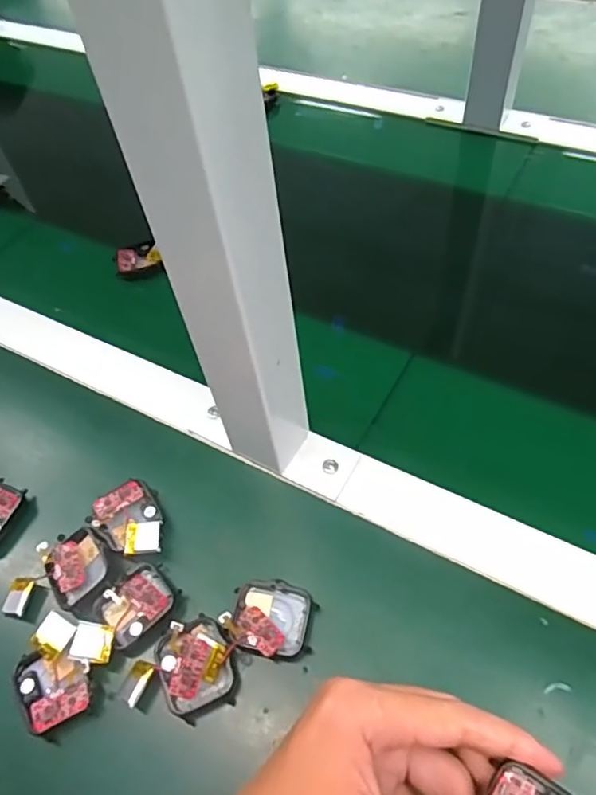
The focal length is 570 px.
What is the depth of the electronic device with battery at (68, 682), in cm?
30.8
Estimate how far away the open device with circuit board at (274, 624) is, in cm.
31.9
